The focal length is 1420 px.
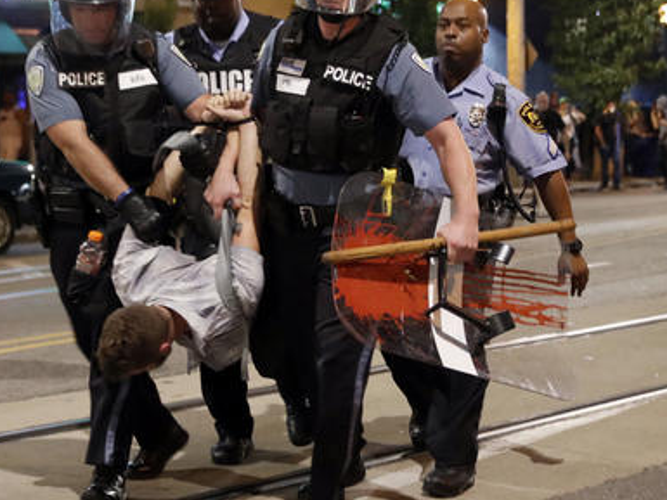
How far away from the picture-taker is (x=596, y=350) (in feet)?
27.9

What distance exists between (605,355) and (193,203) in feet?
12.7

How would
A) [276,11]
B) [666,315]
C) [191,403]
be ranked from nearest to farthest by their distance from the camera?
[191,403] → [666,315] → [276,11]

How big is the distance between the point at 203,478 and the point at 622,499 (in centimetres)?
165

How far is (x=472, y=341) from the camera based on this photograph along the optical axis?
4.98 m

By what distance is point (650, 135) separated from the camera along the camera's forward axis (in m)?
31.6

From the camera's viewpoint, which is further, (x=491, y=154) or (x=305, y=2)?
(x=491, y=154)

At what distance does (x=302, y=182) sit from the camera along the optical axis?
489cm

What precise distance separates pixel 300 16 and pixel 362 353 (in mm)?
1188

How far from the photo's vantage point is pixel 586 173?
32536 mm

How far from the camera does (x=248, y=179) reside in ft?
16.5

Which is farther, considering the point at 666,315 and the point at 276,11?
the point at 276,11

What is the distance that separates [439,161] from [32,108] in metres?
1.51

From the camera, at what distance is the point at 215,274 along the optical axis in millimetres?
4883

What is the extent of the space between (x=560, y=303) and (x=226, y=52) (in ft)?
7.44

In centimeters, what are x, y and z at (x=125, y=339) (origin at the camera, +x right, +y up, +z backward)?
(-68, -29, -465)

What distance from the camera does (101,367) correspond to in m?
4.77

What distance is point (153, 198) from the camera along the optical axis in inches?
207

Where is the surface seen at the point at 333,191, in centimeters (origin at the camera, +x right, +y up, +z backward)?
(0, 20, -487)

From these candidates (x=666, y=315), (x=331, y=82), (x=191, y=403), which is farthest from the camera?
(x=666, y=315)

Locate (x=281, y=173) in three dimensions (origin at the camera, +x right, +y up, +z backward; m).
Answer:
(-0.18, 0.27, -4.95)

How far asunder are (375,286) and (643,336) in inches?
184
